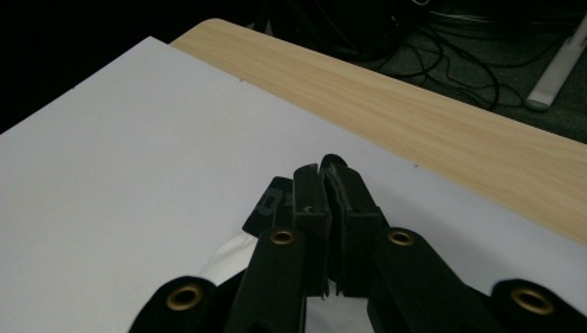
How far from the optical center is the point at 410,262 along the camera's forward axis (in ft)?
0.201

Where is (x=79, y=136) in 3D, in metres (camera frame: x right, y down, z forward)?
(-0.231, -0.032, 0.324)

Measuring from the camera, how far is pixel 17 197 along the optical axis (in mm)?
286

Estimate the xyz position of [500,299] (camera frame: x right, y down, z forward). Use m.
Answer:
(0.038, 0.024, 0.054)

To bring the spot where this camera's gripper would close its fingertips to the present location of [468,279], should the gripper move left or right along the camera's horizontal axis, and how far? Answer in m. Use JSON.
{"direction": "right", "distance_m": 0.091}

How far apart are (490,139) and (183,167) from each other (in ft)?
0.859

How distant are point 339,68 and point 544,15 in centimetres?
140.1

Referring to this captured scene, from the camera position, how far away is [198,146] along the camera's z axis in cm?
27.7

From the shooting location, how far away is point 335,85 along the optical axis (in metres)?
0.323

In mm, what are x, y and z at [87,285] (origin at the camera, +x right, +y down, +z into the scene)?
(-148, 85, 215)

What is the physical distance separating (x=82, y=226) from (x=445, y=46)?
4.821 feet

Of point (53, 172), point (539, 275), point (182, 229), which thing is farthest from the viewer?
point (53, 172)

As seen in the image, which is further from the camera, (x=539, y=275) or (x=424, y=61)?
(x=424, y=61)

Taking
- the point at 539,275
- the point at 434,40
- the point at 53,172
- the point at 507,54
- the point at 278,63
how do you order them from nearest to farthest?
the point at 539,275 < the point at 53,172 < the point at 278,63 < the point at 507,54 < the point at 434,40

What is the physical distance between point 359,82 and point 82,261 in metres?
0.296

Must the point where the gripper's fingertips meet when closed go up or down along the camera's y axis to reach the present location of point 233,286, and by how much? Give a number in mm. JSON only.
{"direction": "down", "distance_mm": 19}

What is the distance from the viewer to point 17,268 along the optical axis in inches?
9.31

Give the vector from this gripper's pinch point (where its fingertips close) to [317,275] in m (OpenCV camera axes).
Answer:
(-0.002, 0.022, -0.034)

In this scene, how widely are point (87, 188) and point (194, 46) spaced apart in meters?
0.250

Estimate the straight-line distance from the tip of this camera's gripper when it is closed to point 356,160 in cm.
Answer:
12.9

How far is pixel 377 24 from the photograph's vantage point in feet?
4.080

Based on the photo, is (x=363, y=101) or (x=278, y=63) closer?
(x=363, y=101)

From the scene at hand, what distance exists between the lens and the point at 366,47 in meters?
1.317

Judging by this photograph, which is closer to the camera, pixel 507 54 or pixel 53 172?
pixel 53 172

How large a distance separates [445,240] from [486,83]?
3.952 feet

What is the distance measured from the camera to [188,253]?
21.3cm

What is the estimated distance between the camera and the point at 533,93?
103.0 cm
